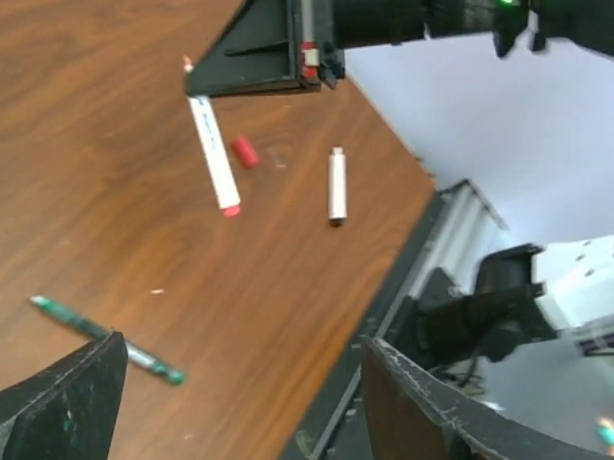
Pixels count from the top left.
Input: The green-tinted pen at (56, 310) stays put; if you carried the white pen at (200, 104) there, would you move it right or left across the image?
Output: left
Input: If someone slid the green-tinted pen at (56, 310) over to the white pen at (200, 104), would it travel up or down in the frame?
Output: up
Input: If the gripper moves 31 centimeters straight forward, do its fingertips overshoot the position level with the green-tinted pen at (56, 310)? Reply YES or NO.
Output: YES.
